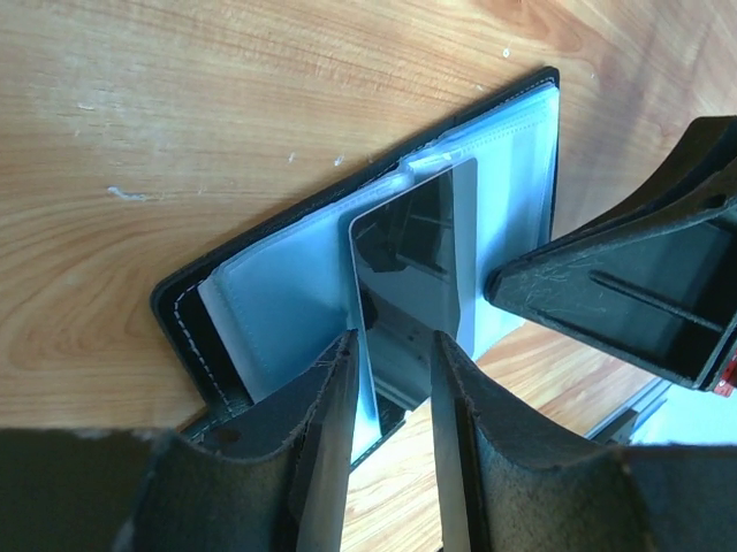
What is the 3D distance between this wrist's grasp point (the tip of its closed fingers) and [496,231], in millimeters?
60

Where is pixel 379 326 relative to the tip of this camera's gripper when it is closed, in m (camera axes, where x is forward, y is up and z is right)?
(0.005, 0.003, -0.004)

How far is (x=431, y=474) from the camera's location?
23.5cm

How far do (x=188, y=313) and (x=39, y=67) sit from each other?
5.2 centimetres

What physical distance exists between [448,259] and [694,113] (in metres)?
0.273

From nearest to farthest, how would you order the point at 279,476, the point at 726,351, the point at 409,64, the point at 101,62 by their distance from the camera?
the point at 279,476 → the point at 101,62 → the point at 409,64 → the point at 726,351

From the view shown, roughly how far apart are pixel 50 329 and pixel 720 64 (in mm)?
410

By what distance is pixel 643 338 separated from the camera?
0.177 meters

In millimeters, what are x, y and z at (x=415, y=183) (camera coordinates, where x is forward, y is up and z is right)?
(143, 27, 14)

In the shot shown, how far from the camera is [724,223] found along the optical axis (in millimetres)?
162

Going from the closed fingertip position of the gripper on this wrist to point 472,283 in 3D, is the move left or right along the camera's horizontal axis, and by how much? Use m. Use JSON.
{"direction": "right", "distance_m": 0.031}

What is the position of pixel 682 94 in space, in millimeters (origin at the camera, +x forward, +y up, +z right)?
(295, 112, 194)

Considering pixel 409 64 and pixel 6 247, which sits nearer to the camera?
pixel 6 247

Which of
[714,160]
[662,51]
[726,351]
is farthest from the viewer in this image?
[662,51]

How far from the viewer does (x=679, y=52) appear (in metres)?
0.268

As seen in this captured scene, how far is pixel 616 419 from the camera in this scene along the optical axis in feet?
1.586

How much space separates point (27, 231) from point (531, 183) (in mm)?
153

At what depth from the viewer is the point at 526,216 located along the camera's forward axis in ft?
0.614

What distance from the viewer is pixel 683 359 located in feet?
0.571

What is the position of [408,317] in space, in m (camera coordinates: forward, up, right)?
(0.161, -0.014, 0.013)

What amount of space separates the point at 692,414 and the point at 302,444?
767 millimetres

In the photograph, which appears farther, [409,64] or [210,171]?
[409,64]

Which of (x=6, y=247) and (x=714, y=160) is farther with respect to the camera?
(x=714, y=160)

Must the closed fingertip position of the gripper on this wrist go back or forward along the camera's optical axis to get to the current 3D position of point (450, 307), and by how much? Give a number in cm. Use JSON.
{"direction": "forward", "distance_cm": 2.5}

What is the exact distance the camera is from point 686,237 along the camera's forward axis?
0.168m

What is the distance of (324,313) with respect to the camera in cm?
13.8

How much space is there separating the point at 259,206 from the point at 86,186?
37 mm
